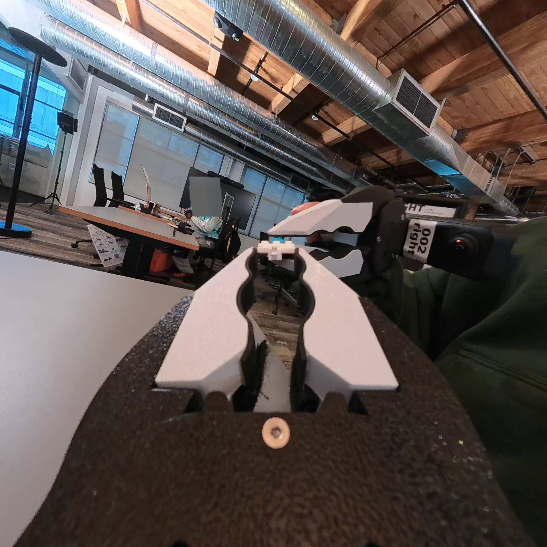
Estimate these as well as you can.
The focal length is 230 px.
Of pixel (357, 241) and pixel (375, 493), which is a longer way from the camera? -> pixel (357, 241)
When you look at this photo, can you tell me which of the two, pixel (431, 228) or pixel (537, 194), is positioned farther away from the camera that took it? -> pixel (537, 194)
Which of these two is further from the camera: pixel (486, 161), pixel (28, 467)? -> pixel (486, 161)
